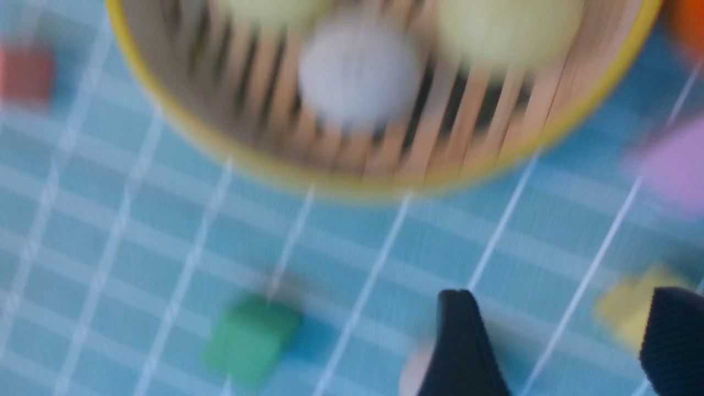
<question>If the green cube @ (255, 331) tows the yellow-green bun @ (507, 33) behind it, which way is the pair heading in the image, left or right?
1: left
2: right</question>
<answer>1</answer>
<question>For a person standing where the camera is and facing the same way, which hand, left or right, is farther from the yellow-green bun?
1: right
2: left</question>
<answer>2</answer>
